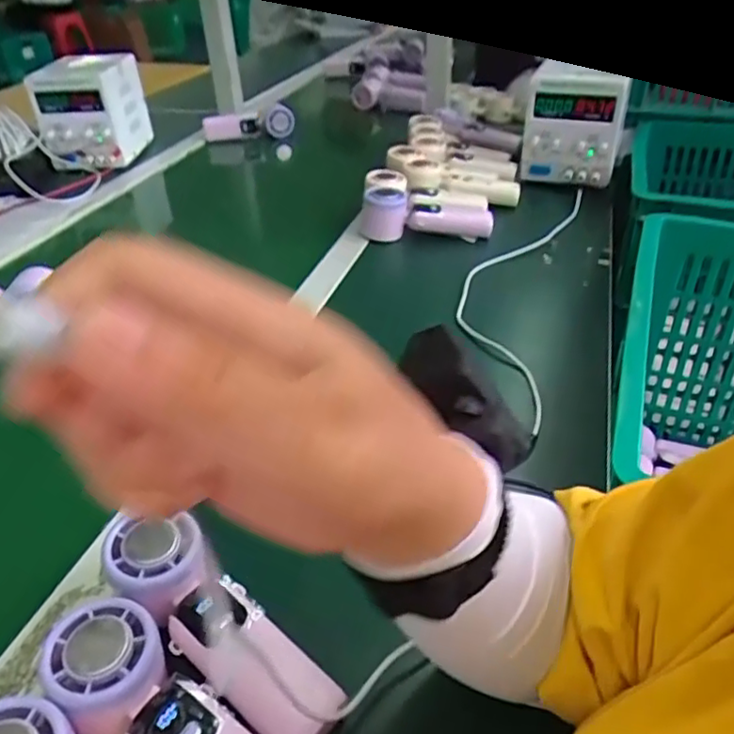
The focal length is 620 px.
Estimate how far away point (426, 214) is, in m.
0.79
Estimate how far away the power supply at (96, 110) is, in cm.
112.3
